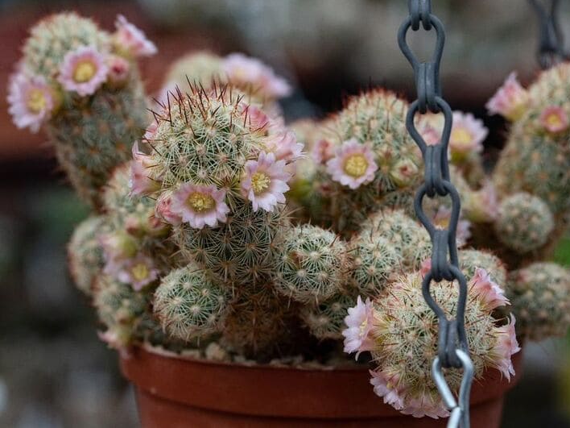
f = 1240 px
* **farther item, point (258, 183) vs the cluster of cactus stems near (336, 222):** cluster of cactus stems near (336, 222)
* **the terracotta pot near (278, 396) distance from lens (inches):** 14.2
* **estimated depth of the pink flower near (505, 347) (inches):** 13.0
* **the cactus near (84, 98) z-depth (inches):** 15.8
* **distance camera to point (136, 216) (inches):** 14.8
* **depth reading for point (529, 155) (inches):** 16.4
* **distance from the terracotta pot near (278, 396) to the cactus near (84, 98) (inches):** 4.6
